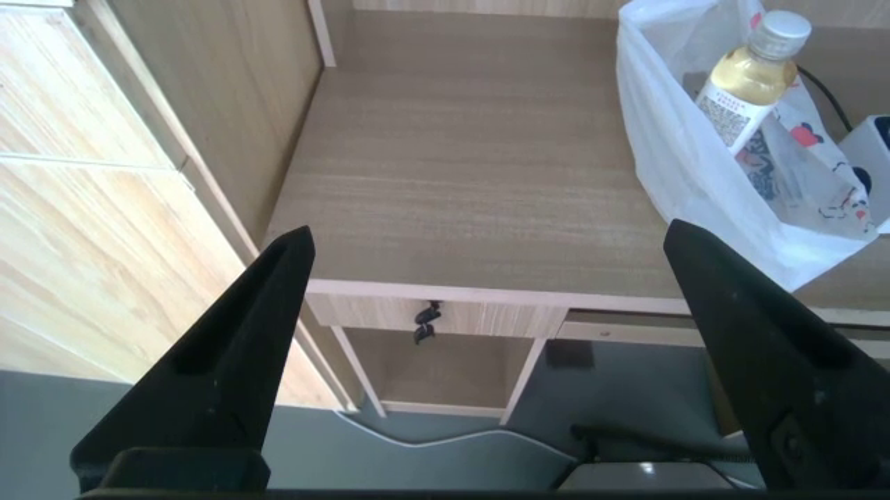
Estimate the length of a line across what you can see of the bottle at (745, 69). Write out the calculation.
Real size: about 5.6 cm
Edges: (725, 54), (780, 95)
Size in the image = sqrt((780 - 725)^2 + (95 - 54)^2) = 69 px
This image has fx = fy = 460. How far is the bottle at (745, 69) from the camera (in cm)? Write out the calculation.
Depth = focal length * real size / size in the image = 460 * 5.6 / 69 = 37.3 cm
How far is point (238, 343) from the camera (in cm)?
8.8
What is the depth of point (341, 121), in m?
0.537
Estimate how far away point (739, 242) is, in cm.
38.2
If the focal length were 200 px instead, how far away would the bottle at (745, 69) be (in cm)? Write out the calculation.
Depth = focal length * real size / size in the image = 200 * 5.6 / 69 = 16.2 cm
